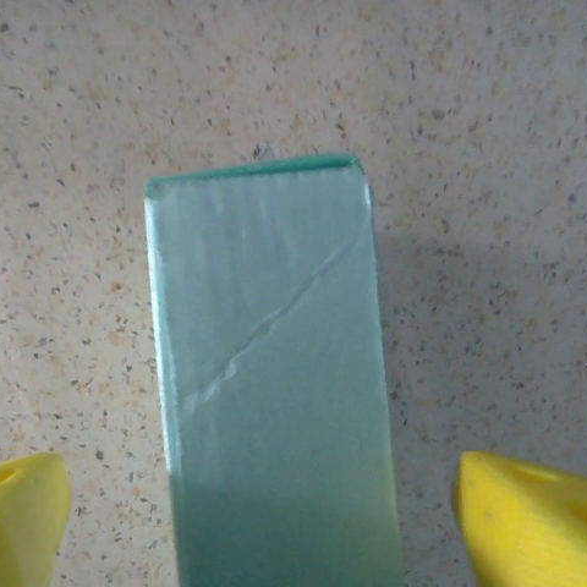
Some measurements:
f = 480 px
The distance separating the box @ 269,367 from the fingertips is 2.3 cm.
